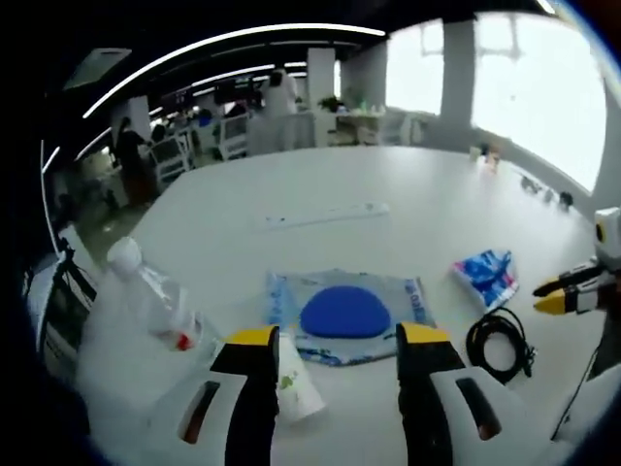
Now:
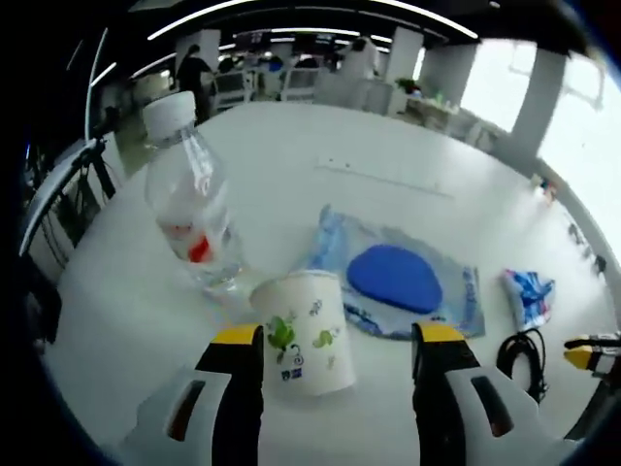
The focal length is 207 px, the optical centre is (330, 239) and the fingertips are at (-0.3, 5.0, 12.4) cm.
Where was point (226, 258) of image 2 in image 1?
[204, 340]
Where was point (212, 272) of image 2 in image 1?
[197, 353]
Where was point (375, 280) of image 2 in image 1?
[325, 322]
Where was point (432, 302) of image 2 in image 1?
[379, 324]
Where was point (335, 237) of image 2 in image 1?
[282, 296]
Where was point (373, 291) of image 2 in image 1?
[325, 332]
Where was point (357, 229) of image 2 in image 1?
[300, 283]
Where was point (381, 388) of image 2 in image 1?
[350, 409]
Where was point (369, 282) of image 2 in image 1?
[320, 325]
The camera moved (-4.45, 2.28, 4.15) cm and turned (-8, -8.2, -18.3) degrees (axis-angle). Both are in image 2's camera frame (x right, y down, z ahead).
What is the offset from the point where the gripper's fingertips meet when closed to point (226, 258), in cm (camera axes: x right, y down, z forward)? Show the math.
Match in image 1: (204, 340)
Lens distortion: too large to triangulate
Depth by eye ≈ 14.7 cm
Right of the camera ≈ -8.2 cm
Down from the camera ≈ 1.5 cm
Offset = (right, down, depth) - fingertips = (-8.2, 1.5, 14.7) - (-0.3, 5.0, 12.4) = (-7.9, -3.5, 2.3) cm
Between the fingers? no
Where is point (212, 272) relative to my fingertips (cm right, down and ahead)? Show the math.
Match in image 1: (197, 353)
Lens distortion: too large to triangulate
Depth by eye ≈ 14.4 cm
Right of the camera ≈ -9.5 cm
Down from the camera ≈ 2.6 cm
Offset = (right, down, depth) - fingertips = (-9.5, 2.6, 14.4) - (-0.3, 5.0, 12.4) = (-9.2, -2.4, 2.0) cm
Between the fingers? no
